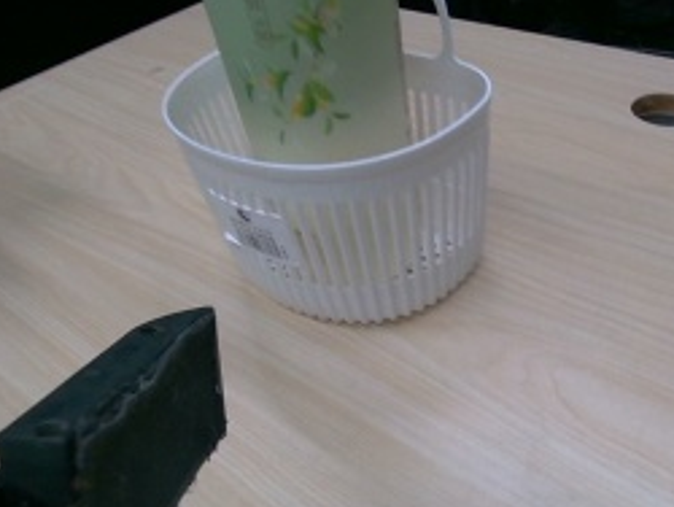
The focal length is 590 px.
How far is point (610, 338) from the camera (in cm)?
28.7
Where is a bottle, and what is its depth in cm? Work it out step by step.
Pixel: (305, 55)
Edges: (228, 71), (402, 55)
Apparent size = √((402 − 228)² + (71 − 55)²) = 175 px
Physical size ≈ 7.2 cm
Distance from the camera = focal length × physical size / apparent size = 590 × 7.2 / 175 = 24.3 cm
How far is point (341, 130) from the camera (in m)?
0.247
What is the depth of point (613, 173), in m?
0.381
